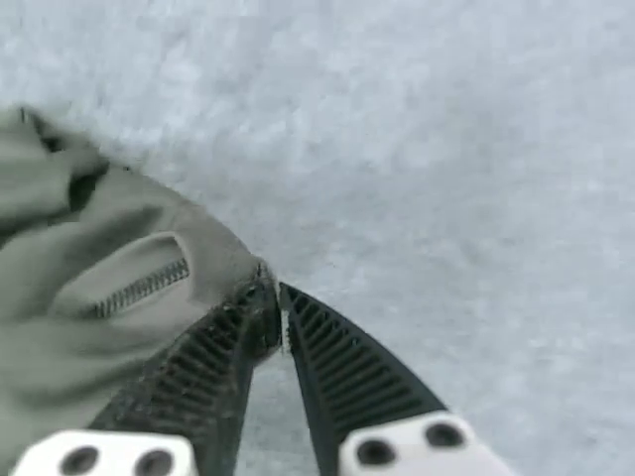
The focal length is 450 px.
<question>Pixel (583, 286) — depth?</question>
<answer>0.30 m</answer>
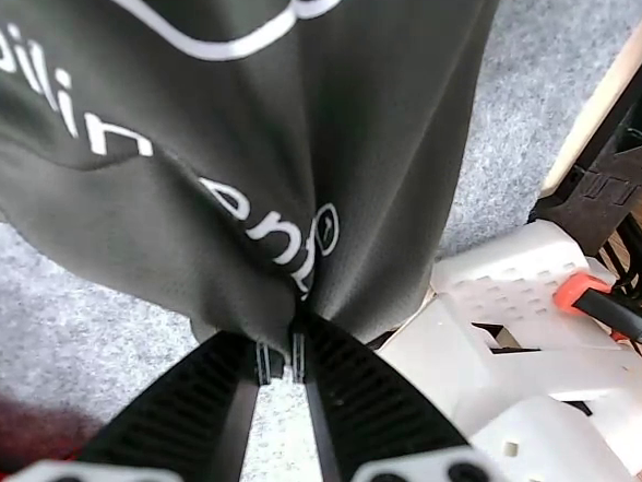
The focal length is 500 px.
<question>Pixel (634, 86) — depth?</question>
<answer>0.18 m</answer>
